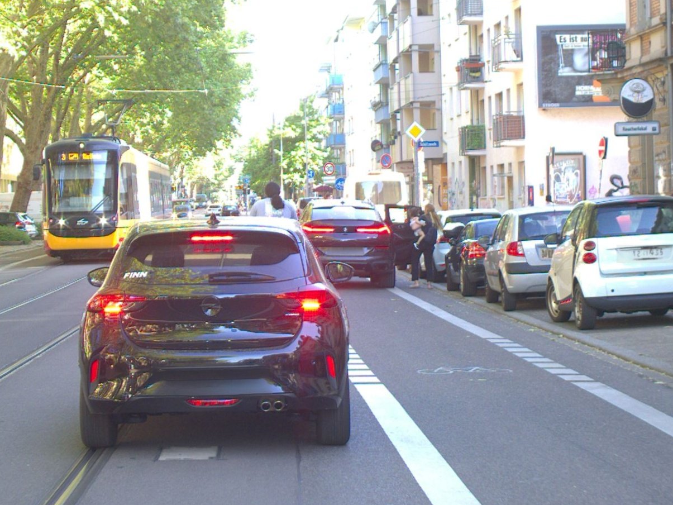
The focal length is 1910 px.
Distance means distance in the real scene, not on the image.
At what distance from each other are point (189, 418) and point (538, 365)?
7.13 m

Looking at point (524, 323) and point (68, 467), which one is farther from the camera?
point (524, 323)

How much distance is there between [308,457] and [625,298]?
1146cm

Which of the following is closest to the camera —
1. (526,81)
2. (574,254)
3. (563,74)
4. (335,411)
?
(335,411)

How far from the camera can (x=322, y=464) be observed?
11.2 metres

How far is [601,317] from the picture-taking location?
22.5m

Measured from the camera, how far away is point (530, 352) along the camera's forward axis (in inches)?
784

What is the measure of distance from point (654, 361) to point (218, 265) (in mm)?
7596

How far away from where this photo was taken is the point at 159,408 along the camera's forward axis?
11.3 meters

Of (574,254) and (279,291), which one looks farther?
(574,254)

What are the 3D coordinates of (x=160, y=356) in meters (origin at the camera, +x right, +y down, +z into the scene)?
(-1.05, 0.61, 11.37)

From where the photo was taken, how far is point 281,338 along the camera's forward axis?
11302mm

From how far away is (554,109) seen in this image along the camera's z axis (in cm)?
6540

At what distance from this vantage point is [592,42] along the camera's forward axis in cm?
6500

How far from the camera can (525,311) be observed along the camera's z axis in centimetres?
2750

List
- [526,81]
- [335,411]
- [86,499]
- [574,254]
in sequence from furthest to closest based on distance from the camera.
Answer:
[526,81] > [574,254] > [335,411] > [86,499]

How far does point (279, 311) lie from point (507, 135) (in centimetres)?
6573

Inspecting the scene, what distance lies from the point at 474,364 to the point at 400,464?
722 centimetres

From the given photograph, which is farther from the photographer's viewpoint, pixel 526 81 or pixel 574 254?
pixel 526 81

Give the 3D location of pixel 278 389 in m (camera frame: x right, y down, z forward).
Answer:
(-0.34, 0.80, 11.29)

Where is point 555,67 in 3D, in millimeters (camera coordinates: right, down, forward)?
(7443, -6224, 65159)

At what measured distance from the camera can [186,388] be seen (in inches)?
442

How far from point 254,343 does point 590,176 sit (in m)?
55.0
